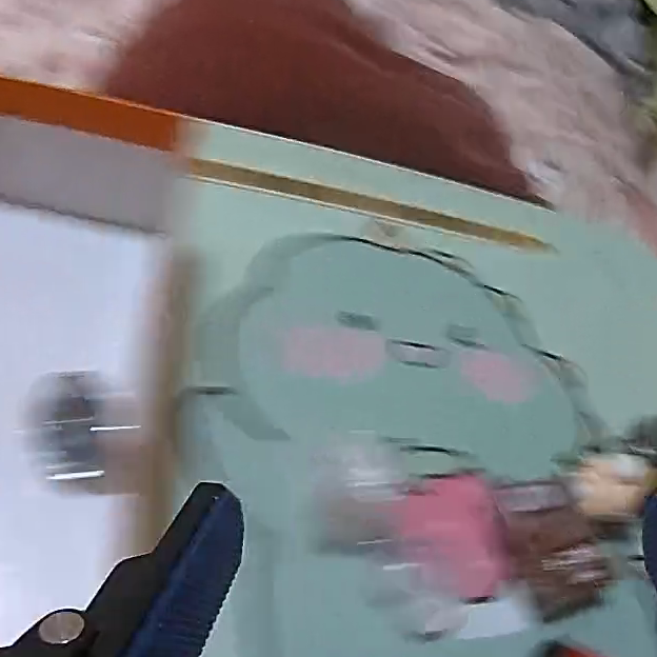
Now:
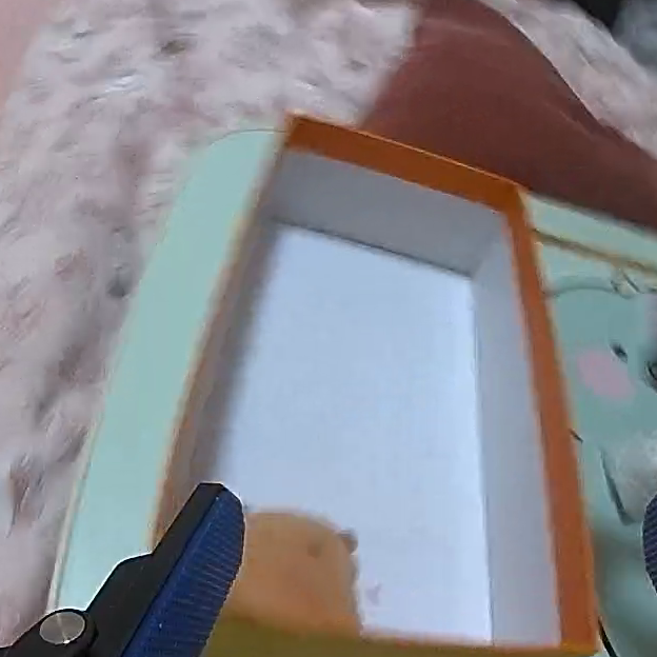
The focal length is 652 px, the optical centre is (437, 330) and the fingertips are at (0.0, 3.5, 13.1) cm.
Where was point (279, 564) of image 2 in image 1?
out of view
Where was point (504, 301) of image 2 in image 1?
[154, 268]
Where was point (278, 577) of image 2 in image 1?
out of view
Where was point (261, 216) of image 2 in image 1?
out of view
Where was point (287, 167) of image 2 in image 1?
out of view
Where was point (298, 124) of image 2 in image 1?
out of view
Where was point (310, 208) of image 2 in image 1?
out of view
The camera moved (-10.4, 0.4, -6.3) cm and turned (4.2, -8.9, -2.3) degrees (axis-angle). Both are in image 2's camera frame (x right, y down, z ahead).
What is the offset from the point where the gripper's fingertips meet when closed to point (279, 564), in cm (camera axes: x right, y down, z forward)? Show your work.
In image 1: out of view, so can't triangulate
Depth ≈ 19.1 cm
Right of the camera ≈ -5.0 cm
Down from the camera ≈ 7.3 cm
From the fingertips = (right, down, depth) − fingertips = (-5.0, 7.3, 19.1) − (0.0, 3.5, 13.1) = (-5.0, 3.8, 6.0) cm
Between the fingers? no
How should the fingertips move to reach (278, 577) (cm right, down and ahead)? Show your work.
In image 1: out of view, so can't triangulate
Depth ≈ 18.8 cm
Right of the camera ≈ -4.9 cm
Down from the camera ≈ 7.7 cm
From the fingertips = (right, down, depth) − fingertips = (-4.9, 7.7, 18.8) − (0.0, 3.5, 13.1) = (-4.9, 4.2, 5.7) cm
Between the fingers? no
